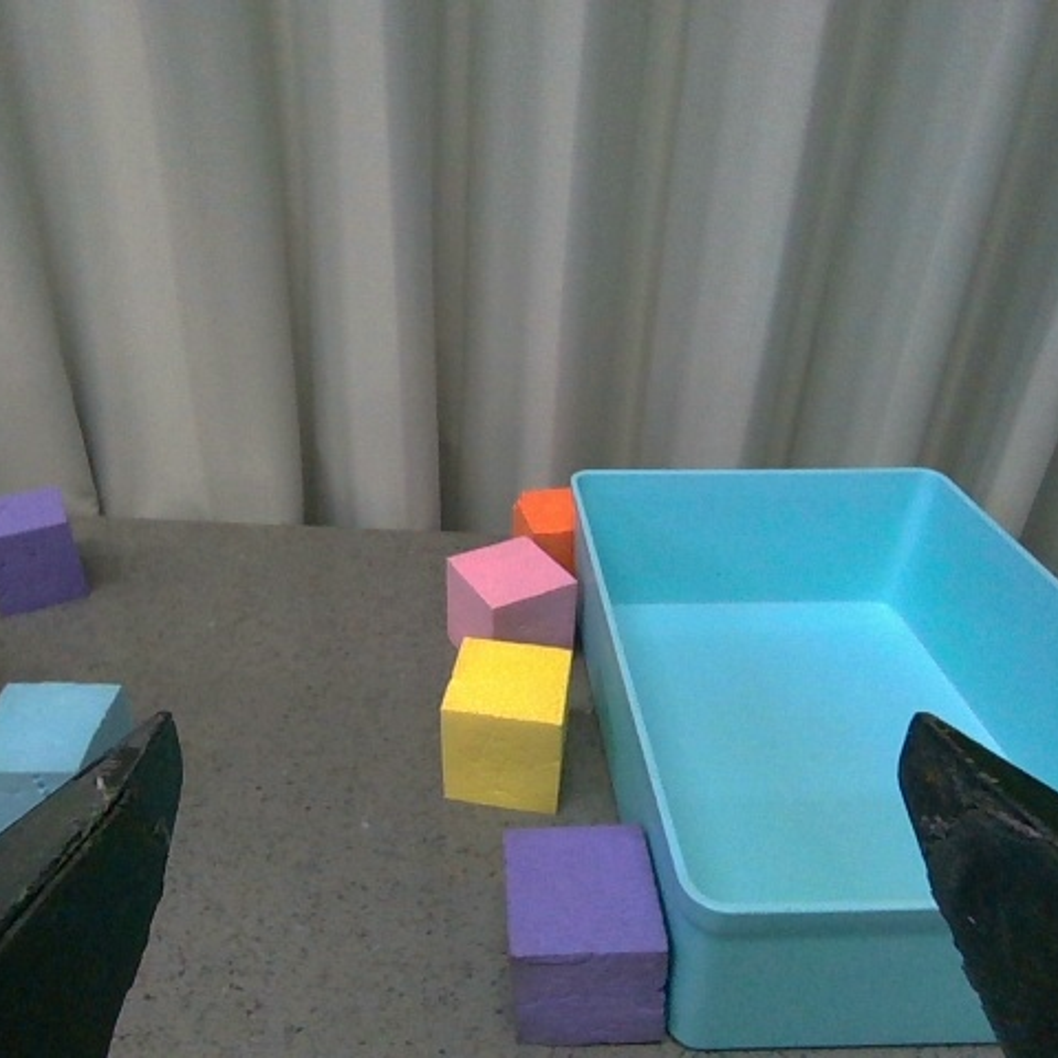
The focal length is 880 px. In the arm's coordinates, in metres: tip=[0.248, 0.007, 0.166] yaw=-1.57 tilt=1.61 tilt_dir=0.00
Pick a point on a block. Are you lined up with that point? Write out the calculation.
Block: pixel (589, 948)
Going straight down, the gripper lands: below the image
Error right in the image: about 0.037 m
Error up in the image: about 0.136 m
Image right, in the arm's axes = (cos(yaw), sin(yaw)) = (cos(-1.57), sin(-1.57)) = (0.001, -1.000)
Image up, in the arm's axes = (-sin(yaw), cos(yaw)) = (1.000, 0.001)
Move = error right * image right + error up * image up = 0.037 * (0.001, -1.000) + 0.136 * (1.000, 0.001) = (0.136, -0.037) m
New position = tip + move = (0.248, 0.007) + (0.136, -0.037) = (0.384, -0.030) m
Length of the move = sqrt(0.136^2 + (-0.037)^2) = 0.141 m
Lined up (within 0.02 m)? 0.141 >= 0.02, so no
